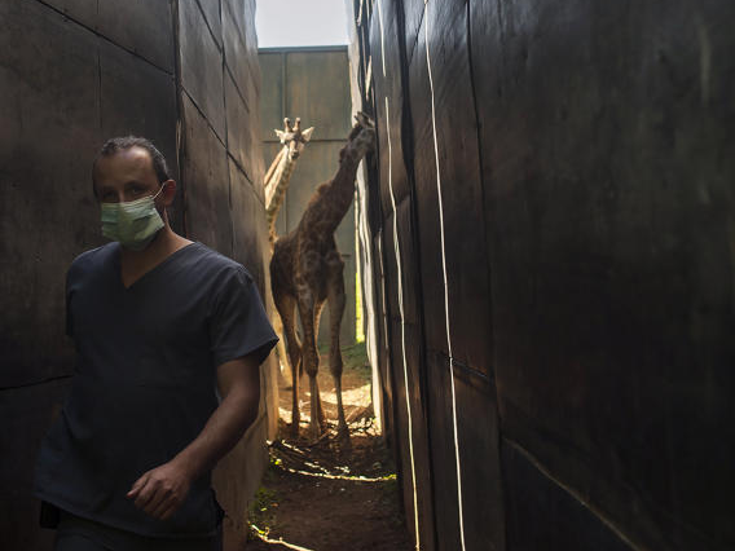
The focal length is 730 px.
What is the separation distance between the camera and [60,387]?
8.92ft

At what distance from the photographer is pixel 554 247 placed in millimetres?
1372

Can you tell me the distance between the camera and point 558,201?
4.36 ft

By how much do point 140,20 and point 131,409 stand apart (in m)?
2.21

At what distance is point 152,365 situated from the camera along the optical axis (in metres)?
2.12

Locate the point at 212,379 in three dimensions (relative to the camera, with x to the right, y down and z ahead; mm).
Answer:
(-473, 316, 2223)

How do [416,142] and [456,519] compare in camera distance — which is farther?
[416,142]

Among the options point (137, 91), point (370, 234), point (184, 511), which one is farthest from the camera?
point (370, 234)

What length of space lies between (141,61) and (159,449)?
2.13 m

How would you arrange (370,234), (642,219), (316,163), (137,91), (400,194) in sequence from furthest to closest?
1. (316,163)
2. (370,234)
3. (400,194)
4. (137,91)
5. (642,219)

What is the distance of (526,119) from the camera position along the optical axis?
1.51m

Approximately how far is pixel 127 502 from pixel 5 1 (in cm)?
177

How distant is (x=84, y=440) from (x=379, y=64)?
414 cm

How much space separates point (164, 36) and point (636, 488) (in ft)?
11.4

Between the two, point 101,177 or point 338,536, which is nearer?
point 101,177

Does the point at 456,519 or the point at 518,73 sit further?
the point at 456,519

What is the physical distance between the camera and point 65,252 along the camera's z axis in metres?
2.79

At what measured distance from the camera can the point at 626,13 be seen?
98 centimetres

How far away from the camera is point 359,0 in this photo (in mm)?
7738

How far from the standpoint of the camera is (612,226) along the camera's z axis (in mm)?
1092

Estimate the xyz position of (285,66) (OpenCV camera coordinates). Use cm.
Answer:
(-202, -512, 1759)

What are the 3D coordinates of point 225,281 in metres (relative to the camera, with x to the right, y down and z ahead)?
(-0.43, 0.02, 2.19)

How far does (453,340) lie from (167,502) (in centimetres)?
123
